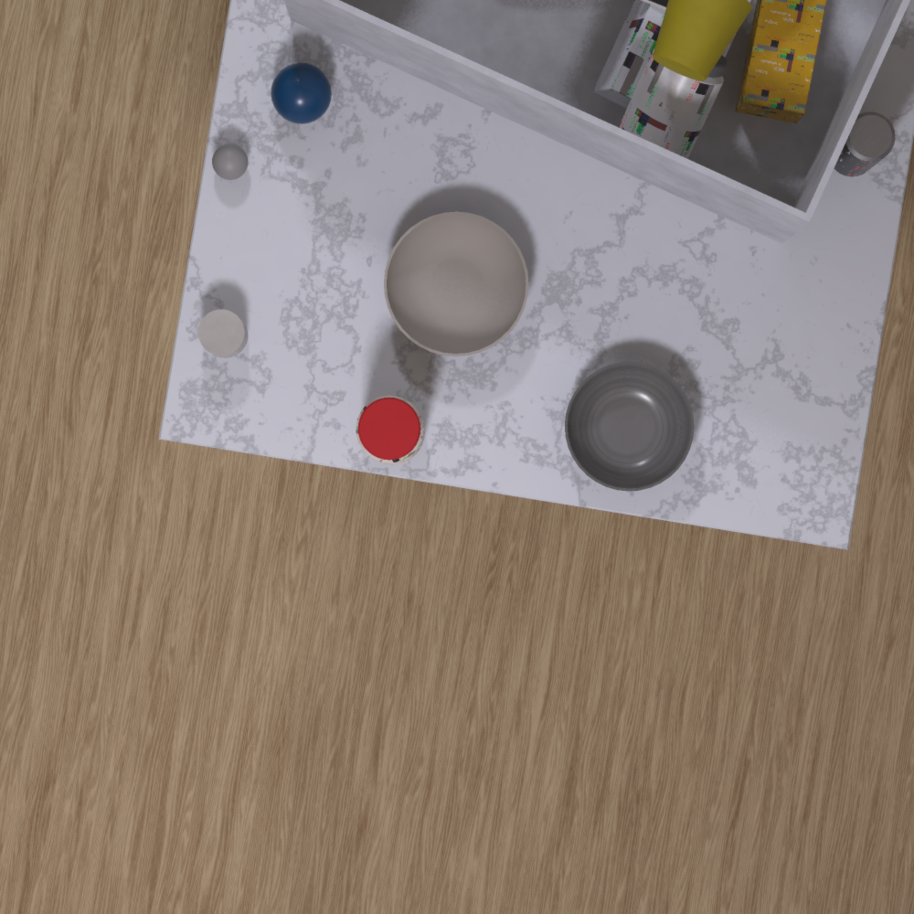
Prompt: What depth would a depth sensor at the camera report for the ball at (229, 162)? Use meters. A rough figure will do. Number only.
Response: 2.8

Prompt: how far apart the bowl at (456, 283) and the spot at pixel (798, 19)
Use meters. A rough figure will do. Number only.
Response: 0.5

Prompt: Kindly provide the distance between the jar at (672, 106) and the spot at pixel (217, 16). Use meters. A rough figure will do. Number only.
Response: 1.2

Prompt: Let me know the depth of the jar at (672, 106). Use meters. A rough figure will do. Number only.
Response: 2.7

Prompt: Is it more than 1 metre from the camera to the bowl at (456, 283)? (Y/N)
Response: Y

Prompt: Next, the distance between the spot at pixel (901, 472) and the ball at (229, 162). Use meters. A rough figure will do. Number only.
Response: 1.4

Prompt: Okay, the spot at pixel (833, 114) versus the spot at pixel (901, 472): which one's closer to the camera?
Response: spot at pixel (833, 114)

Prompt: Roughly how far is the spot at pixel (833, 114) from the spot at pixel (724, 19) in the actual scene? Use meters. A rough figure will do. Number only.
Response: 0.3

